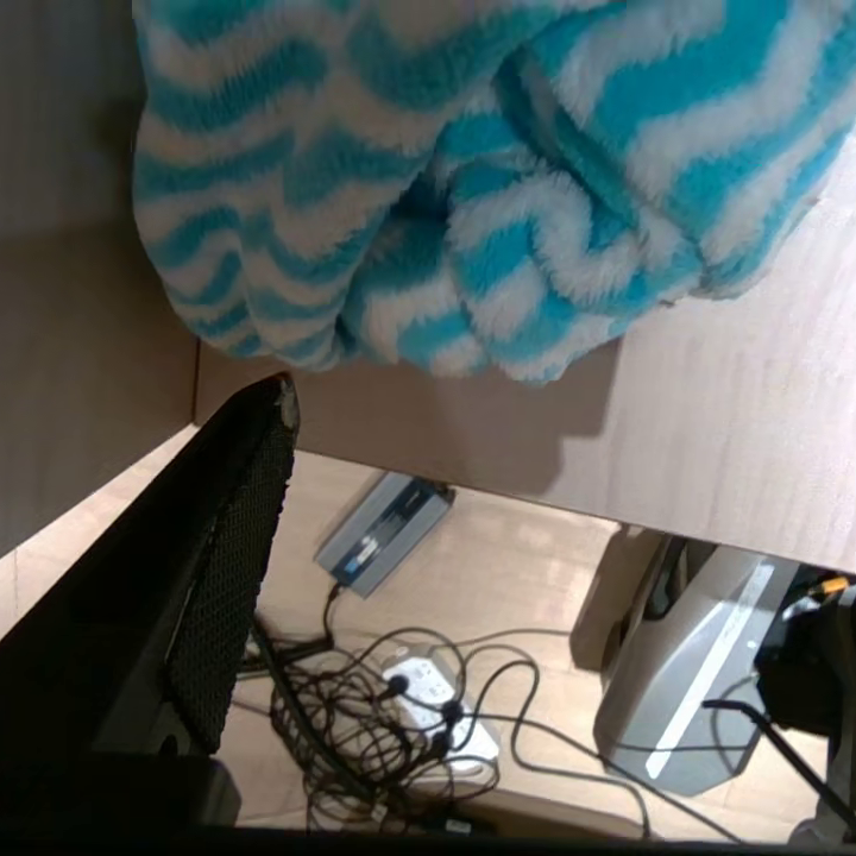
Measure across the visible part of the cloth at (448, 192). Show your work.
Real span ≈ 13.3 cm
Edge pixels: (134, 192), (810, 192)
Apparent span = 810 − 134 = 676 px
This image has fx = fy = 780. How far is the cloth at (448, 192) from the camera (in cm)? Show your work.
Depth = focal length × real span ÷ apparent span = 780 × 13.3 ÷ 676 = 15.3 cm
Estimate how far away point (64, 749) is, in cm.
6.3
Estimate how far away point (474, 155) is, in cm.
14.2
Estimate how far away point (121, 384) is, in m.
0.219
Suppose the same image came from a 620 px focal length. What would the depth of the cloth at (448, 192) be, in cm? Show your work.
Depth = focal length × real span ÷ apparent span = 620 × 13.3 ÷ 676 = 12.2 cm
